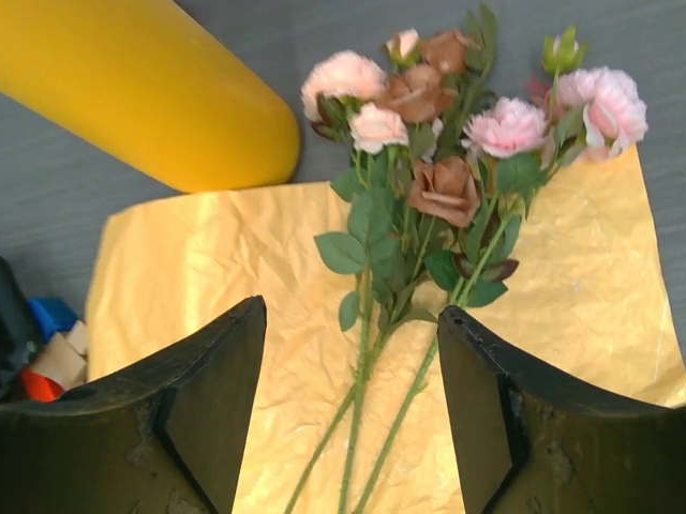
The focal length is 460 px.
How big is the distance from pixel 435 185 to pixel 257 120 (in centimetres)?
15.1

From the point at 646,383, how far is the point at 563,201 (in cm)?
14.5

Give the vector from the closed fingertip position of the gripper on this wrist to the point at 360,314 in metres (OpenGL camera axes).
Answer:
(0.013, -0.029, -0.229)

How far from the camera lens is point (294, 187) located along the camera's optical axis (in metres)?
0.417

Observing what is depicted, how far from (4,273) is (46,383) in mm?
121

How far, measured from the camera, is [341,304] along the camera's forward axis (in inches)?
14.39

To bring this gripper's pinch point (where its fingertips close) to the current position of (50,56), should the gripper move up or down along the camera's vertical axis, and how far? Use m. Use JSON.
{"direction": "up", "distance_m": 0.115}

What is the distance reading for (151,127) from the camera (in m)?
0.298

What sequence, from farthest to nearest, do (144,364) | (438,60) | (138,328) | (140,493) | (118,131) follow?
(138,328) → (438,60) → (118,131) → (144,364) → (140,493)

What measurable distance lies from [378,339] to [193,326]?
158 mm

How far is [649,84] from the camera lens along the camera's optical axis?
0.352 m

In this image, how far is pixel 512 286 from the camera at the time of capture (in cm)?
36.1

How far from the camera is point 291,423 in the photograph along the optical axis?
396mm

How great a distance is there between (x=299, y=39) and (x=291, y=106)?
2.82 inches

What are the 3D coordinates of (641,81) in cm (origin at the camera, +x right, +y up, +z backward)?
(23.5, 13.8, -35.4)

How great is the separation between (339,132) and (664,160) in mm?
259

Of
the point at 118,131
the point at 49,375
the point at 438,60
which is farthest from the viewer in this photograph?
the point at 49,375

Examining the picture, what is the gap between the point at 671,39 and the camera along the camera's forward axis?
1.154 ft

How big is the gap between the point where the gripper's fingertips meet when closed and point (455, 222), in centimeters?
19.4

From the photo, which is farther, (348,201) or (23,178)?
(23,178)

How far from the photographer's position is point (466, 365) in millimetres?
105

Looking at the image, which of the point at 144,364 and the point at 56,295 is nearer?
the point at 144,364

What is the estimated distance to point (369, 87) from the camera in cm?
37.6

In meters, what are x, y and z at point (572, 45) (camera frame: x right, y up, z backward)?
(0.179, 0.165, -0.352)

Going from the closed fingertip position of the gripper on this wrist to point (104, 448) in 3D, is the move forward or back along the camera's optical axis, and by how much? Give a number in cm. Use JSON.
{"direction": "back", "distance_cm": 9.3}

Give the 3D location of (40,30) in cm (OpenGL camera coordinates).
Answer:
(-13.9, 10.5, -21.7)

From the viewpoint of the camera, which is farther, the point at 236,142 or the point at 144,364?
the point at 236,142
